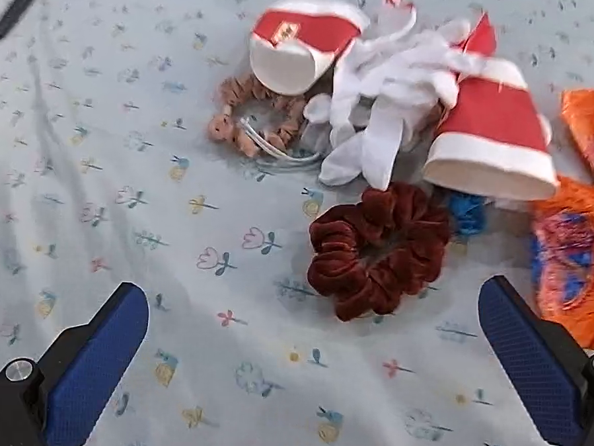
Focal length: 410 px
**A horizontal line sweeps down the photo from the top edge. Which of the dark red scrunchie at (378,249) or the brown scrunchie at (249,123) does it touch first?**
The brown scrunchie

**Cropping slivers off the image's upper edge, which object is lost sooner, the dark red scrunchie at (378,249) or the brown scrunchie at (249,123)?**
The brown scrunchie

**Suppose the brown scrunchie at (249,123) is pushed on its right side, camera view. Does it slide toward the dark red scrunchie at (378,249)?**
No

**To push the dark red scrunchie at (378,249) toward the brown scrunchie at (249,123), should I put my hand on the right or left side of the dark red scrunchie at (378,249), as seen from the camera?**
Right

